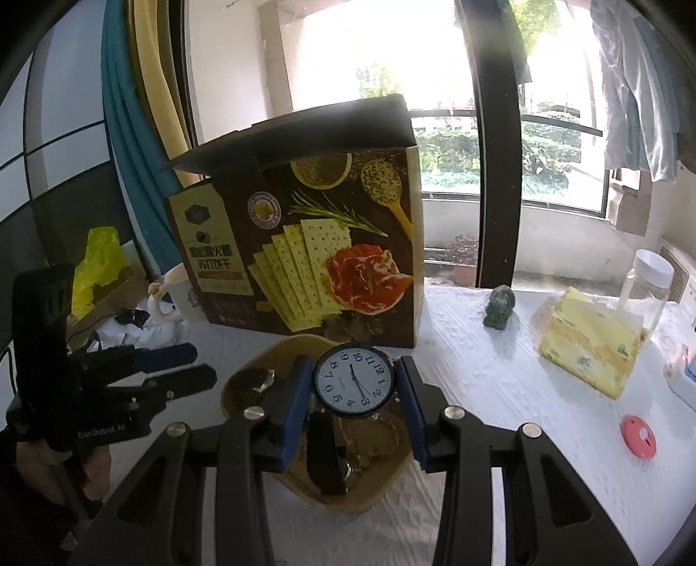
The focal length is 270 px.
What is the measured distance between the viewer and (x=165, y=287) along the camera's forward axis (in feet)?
1.208

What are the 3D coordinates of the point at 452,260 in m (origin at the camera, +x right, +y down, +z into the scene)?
(0.667, -0.146, 1.627)

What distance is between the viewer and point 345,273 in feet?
0.870

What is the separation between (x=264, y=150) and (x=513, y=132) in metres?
0.376

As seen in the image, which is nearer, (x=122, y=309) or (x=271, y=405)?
(x=271, y=405)

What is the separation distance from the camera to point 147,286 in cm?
50.6

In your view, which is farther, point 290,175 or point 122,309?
point 122,309

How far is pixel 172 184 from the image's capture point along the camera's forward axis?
1.464 feet

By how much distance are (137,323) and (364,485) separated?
19.38 inches

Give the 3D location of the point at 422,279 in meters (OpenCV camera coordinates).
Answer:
(0.085, -0.005, 0.299)

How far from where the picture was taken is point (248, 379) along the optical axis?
0.199 m

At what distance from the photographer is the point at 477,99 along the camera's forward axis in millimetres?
335

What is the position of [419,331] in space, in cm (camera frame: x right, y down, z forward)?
(8.7, 5.8, 31.4)

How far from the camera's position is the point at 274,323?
0.339 meters

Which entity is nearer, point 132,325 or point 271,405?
point 271,405

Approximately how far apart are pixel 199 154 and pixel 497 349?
0.400 metres

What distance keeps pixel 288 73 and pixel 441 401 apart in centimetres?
218.9

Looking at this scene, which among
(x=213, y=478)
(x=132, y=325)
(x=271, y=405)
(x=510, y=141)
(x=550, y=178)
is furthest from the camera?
(x=550, y=178)

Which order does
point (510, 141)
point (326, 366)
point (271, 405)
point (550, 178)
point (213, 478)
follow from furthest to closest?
point (550, 178) → point (510, 141) → point (213, 478) → point (326, 366) → point (271, 405)

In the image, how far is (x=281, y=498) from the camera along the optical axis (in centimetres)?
16.0

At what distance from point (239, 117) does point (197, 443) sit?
6.194 ft

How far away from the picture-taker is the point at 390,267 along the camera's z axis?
9.76 inches

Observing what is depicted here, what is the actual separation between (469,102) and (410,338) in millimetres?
1900
